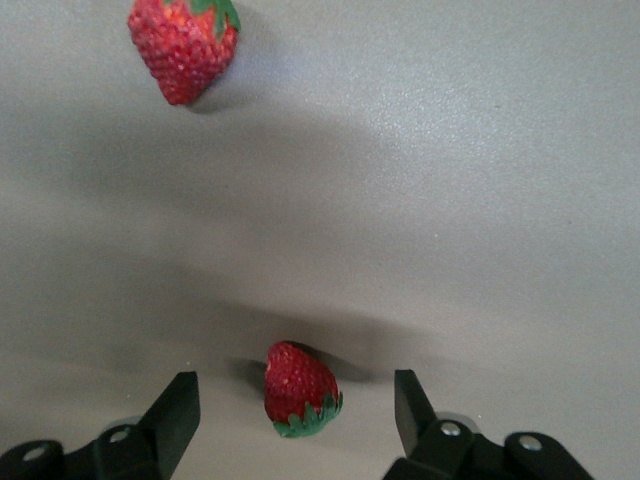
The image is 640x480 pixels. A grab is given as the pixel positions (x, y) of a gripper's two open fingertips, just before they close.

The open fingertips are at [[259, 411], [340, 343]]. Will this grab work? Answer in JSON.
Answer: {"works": true}

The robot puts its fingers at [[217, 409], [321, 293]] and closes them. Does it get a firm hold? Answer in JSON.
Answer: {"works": false, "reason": "slips"}

